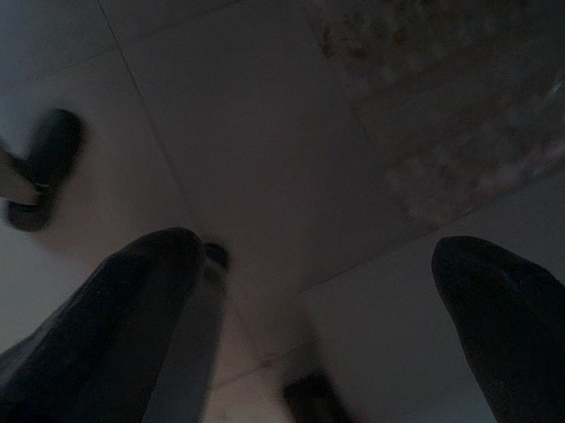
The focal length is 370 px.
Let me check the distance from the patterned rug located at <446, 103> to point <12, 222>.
737 mm
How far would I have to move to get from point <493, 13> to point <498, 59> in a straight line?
81 mm
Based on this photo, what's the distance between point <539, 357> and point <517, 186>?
708 mm
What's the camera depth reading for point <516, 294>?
69 mm
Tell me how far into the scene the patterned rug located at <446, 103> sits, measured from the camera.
644 mm
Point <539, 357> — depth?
64 mm
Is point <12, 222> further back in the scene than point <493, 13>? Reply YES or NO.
NO
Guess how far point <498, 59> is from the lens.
651 mm
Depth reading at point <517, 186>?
659 mm
